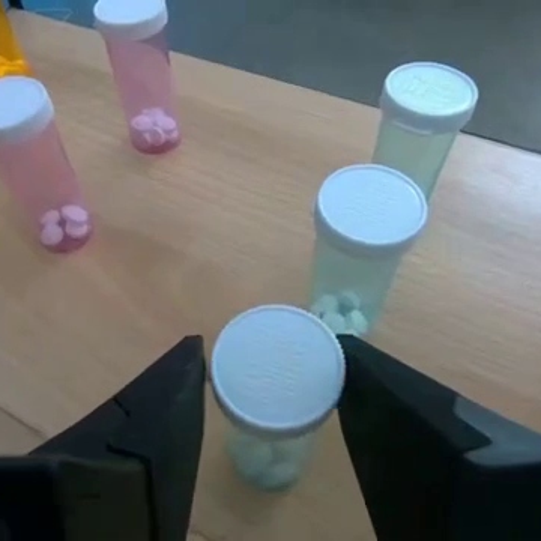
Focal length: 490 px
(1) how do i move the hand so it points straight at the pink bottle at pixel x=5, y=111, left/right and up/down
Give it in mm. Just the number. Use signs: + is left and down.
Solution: (+77, -50)
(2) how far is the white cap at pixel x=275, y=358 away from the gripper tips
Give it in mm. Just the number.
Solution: 18
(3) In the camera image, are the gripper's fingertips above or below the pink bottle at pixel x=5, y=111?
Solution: below
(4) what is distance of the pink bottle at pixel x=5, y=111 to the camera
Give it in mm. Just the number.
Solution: 142
